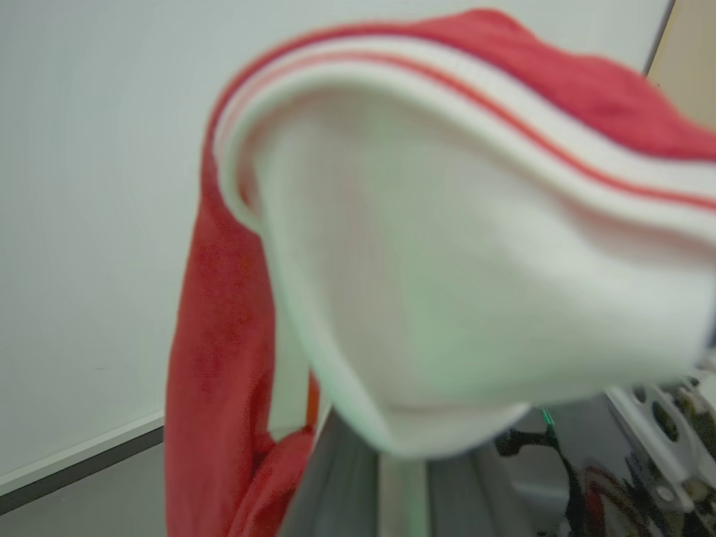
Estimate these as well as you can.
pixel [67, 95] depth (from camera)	40.2 cm
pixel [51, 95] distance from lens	39.4 cm
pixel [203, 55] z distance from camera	46.3 cm
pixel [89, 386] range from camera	54.2 cm
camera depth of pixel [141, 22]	41.4 cm
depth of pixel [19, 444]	51.2 cm
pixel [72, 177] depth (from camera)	43.4 cm
